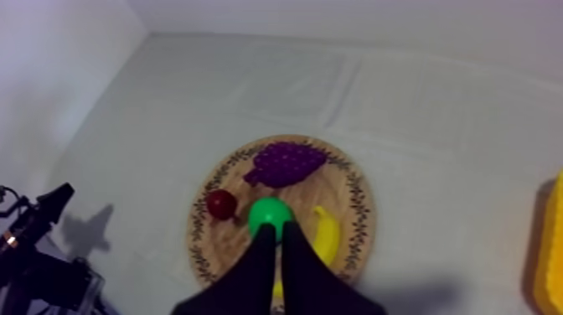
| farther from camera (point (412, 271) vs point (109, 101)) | Point (109, 101) |
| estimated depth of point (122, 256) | 54.6cm |
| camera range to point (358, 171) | 48.4cm |
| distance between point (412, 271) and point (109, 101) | 86.0cm |
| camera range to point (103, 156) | 70.7cm |
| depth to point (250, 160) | 55.2cm |
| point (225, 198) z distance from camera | 49.8cm |
